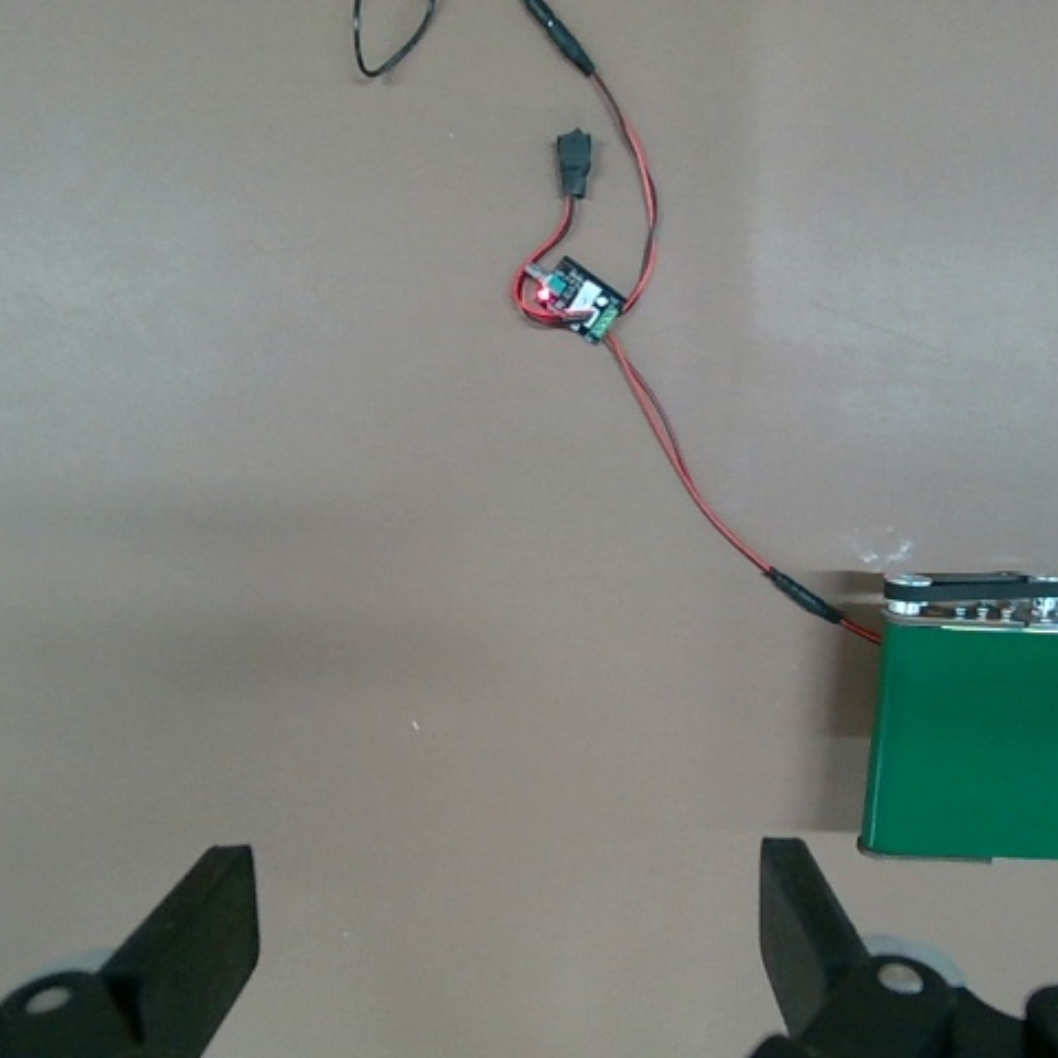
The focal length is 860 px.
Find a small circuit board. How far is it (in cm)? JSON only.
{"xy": [576, 292], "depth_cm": 53.8}
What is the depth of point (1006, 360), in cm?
55.3
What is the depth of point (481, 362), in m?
0.556
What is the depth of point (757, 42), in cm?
52.2
